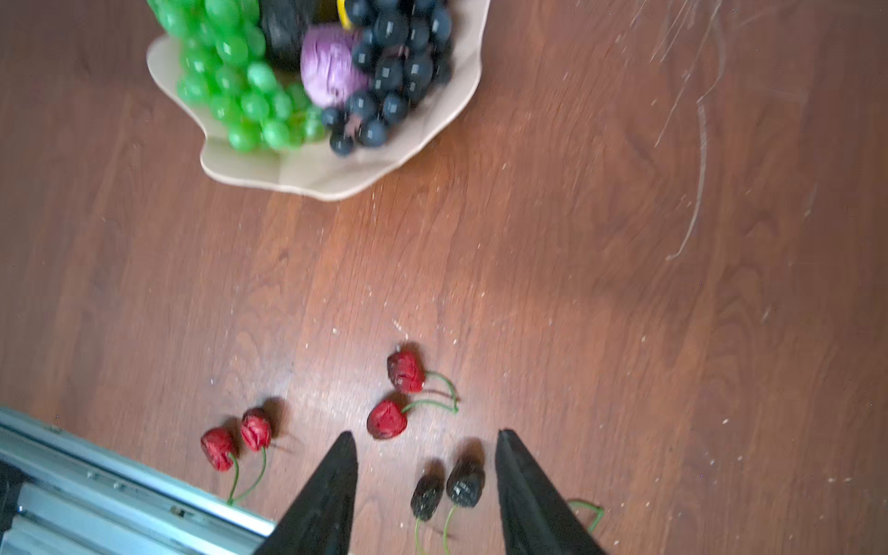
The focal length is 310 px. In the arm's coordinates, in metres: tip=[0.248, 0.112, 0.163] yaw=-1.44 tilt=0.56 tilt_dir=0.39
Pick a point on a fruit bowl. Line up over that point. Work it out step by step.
Fruit bowl: at (310, 172)
Going straight down, the gripper lands at: (453, 352)
Error right in the image: about -0.103 m
Error up in the image: about 0.129 m
Image right, in the arm's axes = (cos(yaw), sin(yaw)) = (cos(-1.44), sin(-1.44)) = (0.130, -0.991)
Image up, in the arm's axes = (-sin(yaw), cos(yaw)) = (0.991, 0.130)
Move = error right * image right + error up * image up = -0.103 * (0.130, -0.991) + 0.129 * (0.991, 0.130) = (0.114, 0.119) m
New position = tip + move = (0.248, 0.112) + (0.114, 0.119) = (0.362, 0.231) m
Length of the move = sqrt(0.114^2 + 0.119^2) = 0.165 m
Lined up before moving (within 0.02 m)? 0.165 >= 0.02, so no
